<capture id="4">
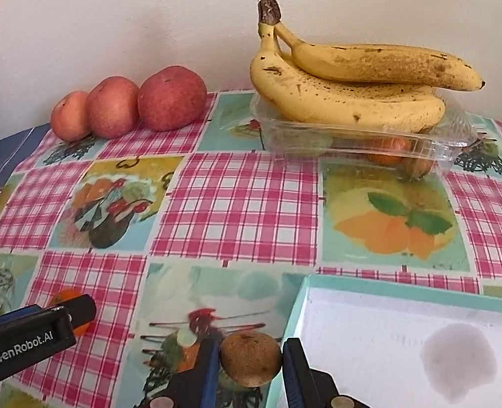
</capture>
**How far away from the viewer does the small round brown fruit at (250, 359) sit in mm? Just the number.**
101

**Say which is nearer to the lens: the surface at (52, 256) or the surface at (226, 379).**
surface at (226, 379)

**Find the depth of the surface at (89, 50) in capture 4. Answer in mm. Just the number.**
343

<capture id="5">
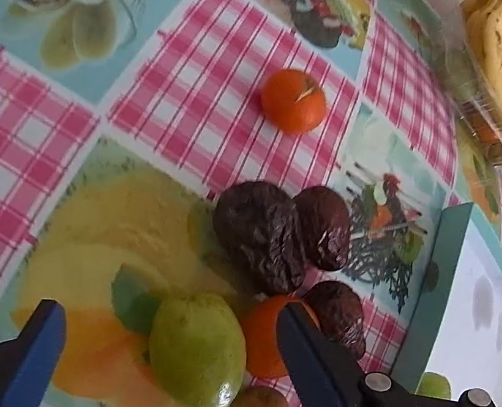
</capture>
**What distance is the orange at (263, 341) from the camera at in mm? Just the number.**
142

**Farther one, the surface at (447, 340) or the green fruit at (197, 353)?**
surface at (447, 340)

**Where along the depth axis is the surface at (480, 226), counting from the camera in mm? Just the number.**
266

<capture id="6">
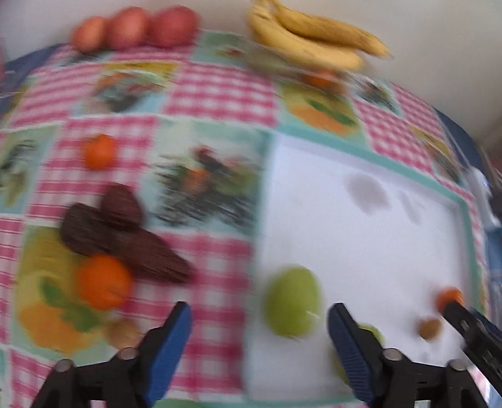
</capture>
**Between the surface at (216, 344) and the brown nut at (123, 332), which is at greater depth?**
surface at (216, 344)

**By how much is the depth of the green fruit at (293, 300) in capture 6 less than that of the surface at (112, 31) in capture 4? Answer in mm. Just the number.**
185

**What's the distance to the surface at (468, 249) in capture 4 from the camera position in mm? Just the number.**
181

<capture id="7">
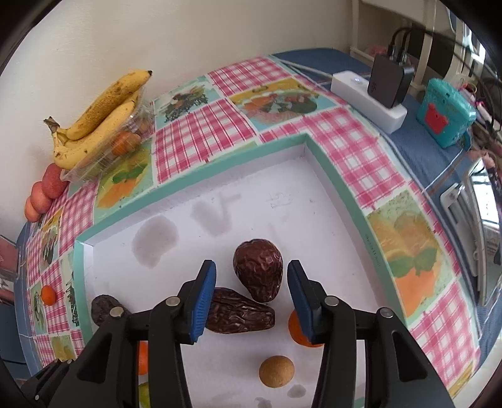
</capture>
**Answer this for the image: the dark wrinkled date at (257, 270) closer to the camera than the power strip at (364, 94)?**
yes

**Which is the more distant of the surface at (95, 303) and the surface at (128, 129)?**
surface at (128, 129)

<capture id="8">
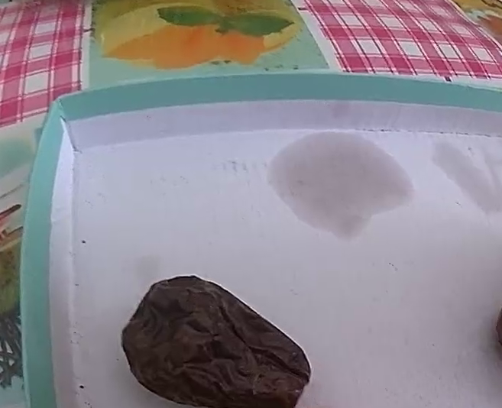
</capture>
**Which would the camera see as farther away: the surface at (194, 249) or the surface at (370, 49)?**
surface at (370, 49)

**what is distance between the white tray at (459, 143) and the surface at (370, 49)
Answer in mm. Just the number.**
68

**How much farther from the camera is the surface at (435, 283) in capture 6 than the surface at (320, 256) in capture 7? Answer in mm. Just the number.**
65

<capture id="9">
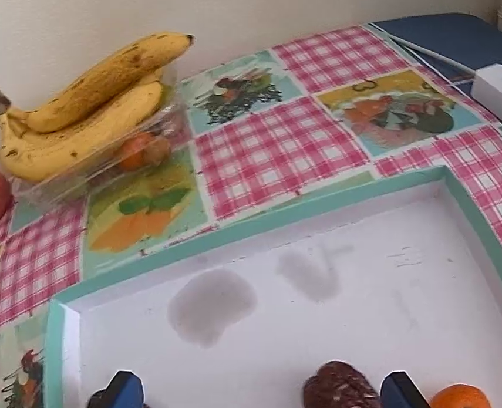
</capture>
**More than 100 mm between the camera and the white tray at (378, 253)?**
yes

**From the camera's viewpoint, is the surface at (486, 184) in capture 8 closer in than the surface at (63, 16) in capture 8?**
yes

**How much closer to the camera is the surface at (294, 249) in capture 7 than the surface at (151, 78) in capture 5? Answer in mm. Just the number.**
22

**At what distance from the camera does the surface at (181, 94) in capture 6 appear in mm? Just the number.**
244

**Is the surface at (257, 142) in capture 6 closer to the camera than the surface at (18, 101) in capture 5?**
no

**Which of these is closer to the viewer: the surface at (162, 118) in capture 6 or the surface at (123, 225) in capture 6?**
surface at (123, 225) in capture 6

